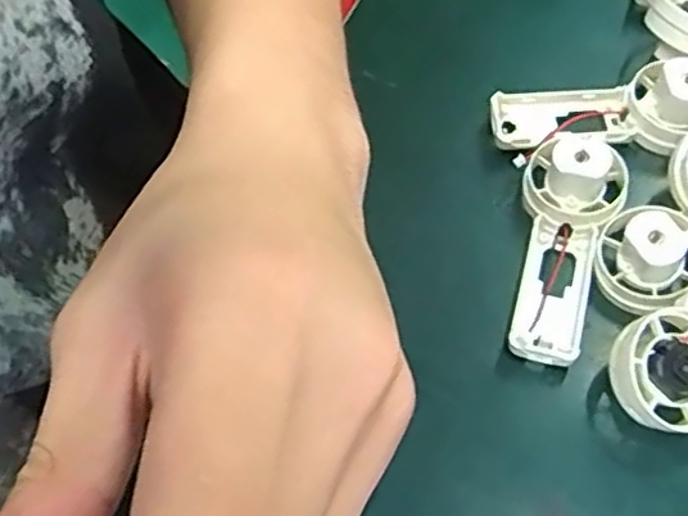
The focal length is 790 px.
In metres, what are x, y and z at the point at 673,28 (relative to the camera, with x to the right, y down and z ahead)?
(0.130, -0.091, 0.305)

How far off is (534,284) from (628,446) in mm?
65

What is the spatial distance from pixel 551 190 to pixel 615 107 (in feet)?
0.170

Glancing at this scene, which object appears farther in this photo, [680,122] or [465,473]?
[680,122]

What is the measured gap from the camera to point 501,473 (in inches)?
10.63

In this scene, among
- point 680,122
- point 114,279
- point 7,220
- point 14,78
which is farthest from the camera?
point 680,122

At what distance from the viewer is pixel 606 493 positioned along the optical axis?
10.26 inches

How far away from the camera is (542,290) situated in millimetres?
286

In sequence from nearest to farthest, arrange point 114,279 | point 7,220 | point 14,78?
point 114,279, point 14,78, point 7,220

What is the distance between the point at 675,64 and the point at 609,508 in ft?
0.558

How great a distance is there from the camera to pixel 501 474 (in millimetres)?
270

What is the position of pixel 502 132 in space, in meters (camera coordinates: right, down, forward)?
(0.064, -0.051, 0.315)

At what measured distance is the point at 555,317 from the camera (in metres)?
0.279

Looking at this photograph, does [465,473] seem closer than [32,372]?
No

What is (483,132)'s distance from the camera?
1.066ft

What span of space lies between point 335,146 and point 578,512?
150mm

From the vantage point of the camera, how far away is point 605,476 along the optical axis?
0.263 meters

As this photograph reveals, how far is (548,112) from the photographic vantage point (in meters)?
0.320

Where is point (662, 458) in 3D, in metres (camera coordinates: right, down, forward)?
(0.109, 0.068, 0.262)

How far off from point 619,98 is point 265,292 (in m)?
0.233

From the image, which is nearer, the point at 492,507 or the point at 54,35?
the point at 54,35

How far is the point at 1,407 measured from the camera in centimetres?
25.2

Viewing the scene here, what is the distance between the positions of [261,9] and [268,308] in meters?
0.129
